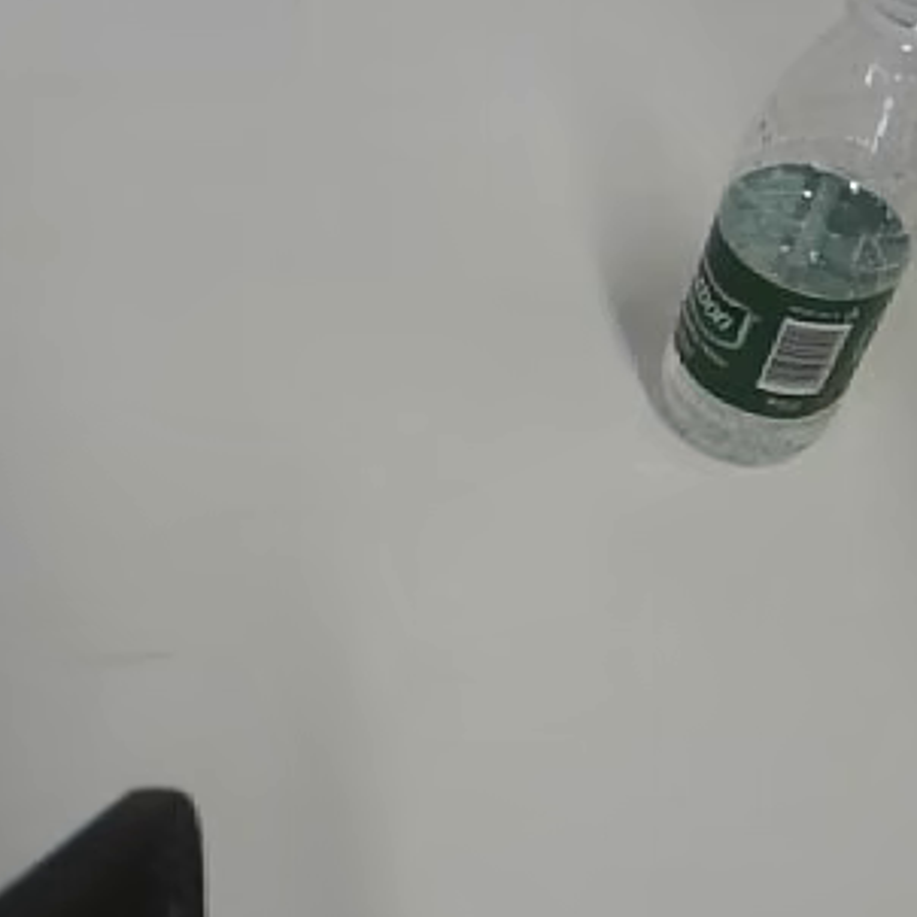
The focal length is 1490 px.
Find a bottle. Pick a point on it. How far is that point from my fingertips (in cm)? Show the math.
Where the fingertips would meet: pixel (659, 869), depth ≈ 12.0 cm
Bottle: pixel (830, 198), depth ≈ 41.3 cm
Ahead = object depth − fingertip depth = 41.3 − 12.0 = 29.3 cm
Right of the fingertips ≈ 5.3 cm
Down from the fingertips ≈ -10.8 cm
Total distance = √(ahead² + right² + down²) = √(29.3² + 5.3² + (-10.8)²) = 31.7 cm
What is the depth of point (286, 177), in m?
0.534
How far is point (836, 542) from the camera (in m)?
0.472
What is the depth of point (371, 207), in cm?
53.3
